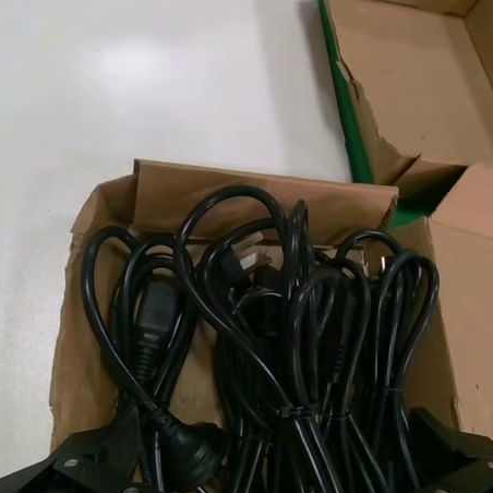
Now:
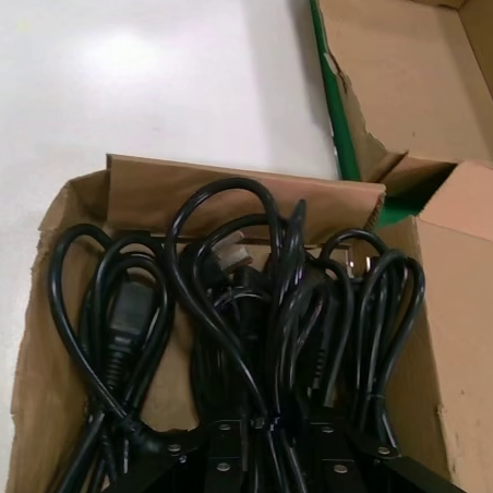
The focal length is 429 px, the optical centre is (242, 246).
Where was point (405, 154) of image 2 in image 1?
[417, 157]
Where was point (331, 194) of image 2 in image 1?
[345, 196]
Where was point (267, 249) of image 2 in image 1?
[280, 249]
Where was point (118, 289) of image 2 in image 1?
[145, 289]
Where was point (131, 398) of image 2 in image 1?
[159, 393]
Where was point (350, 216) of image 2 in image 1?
[365, 217]
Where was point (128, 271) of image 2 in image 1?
[153, 271]
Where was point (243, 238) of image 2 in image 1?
[262, 239]
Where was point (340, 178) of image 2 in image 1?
[353, 181]
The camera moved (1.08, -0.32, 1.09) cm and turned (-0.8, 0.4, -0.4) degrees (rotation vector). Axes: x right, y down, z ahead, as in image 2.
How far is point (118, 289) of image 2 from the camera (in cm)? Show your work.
Match in image 1: (145, 289)
Lens distortion: small
With the camera's turn undone = (145, 289) rotated by (0.8, -0.4, 0.4) degrees = (142, 282)
Disparity in x = 142 - 118 = 24 px
Pixels from centre = 142 - 242 = -100 px
Depth = (focal length × move right - pixels from centre × move ahead) / disparity = (429 × 1.08 - (-100) × 1.09) / 24 = (463.32 - (-109)) / 24 = 572.32 / 24 = 23.8 cm
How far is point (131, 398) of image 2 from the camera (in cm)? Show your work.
Match in image 1: (159, 393)
Lens distortion: small
With the camera's turn undone = (159, 393) rotated by (0.8, -0.4, 0.4) degrees = (155, 386)
Disparity in x = 155 - 131 = 24 px
Pixels from centre = 155 - 242 = -87 px
Depth = (focal length × move right - pixels from centre × move ahead) / disparity = (429 × 1.08 - (-87) × 1.09) / 24 = (463.32 - (-94.83)) / 24 = 558.15 / 24 = 23.3 cm
